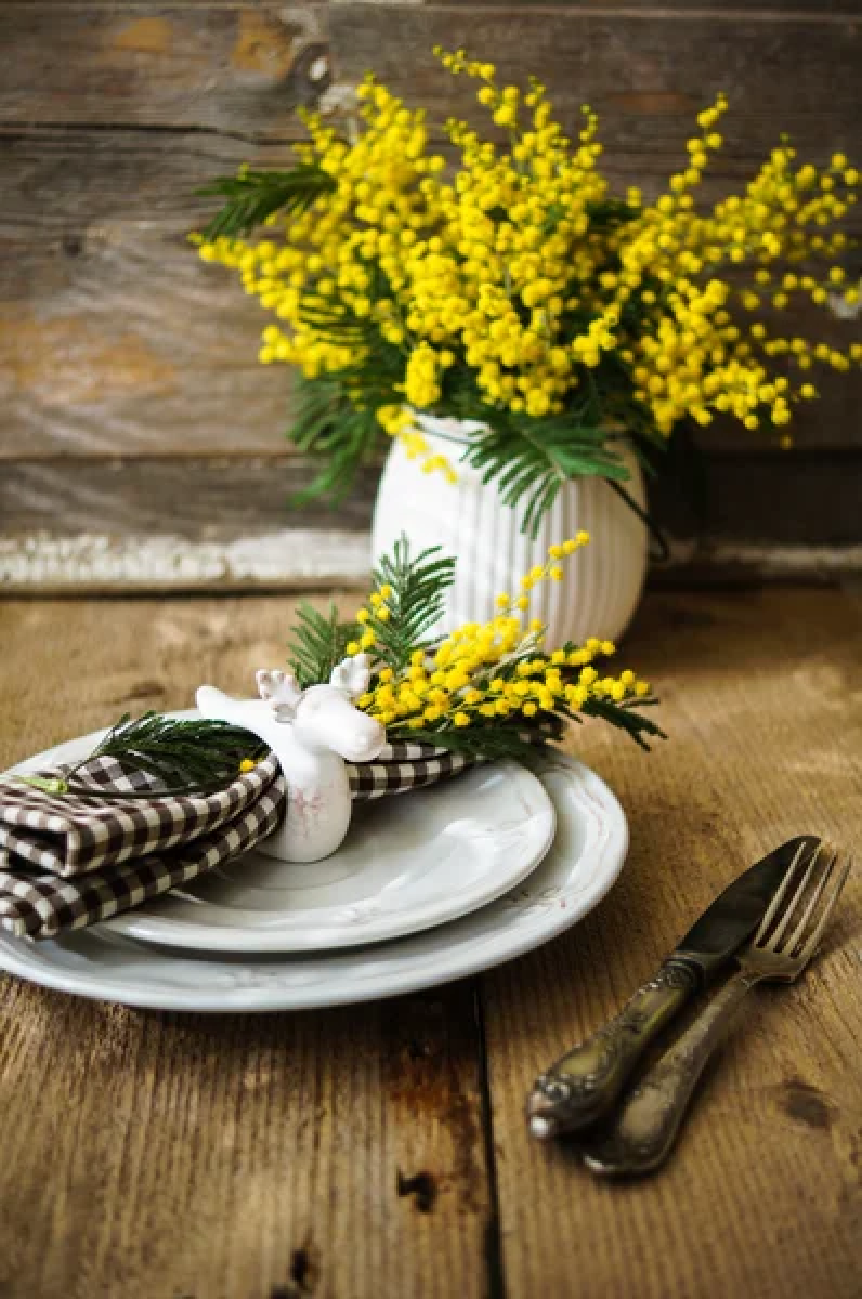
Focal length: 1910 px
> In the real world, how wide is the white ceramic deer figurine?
7.4 cm.
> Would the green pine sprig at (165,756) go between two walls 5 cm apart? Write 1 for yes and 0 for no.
1
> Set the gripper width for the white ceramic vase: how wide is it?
16.6 cm.
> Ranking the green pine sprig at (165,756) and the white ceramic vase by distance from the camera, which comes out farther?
The white ceramic vase.
